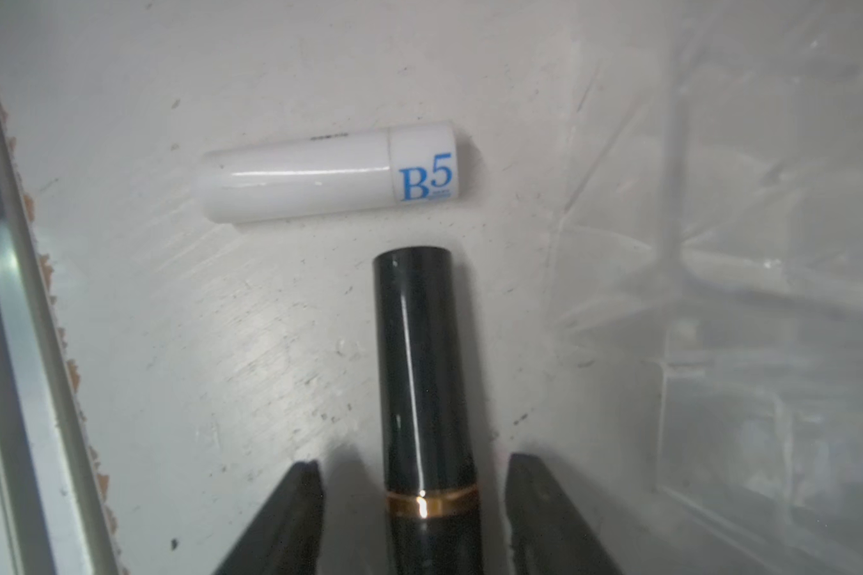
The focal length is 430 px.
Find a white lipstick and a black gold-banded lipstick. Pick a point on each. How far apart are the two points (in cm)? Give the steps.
White lipstick: pixel (325, 175), depth ≈ 10.8 cm
Black gold-banded lipstick: pixel (426, 373), depth ≈ 9.1 cm
Offset across the image ≈ 4.8 cm
Depth offset = 10.8 - 9.1 = 1.7 cm
Straight-line distance = √(offset across the image² + depth offset²) = √(4.8² + 1.7²) = 5.1 cm
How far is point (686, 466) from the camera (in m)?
0.09
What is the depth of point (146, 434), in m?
0.11
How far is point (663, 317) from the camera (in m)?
0.10
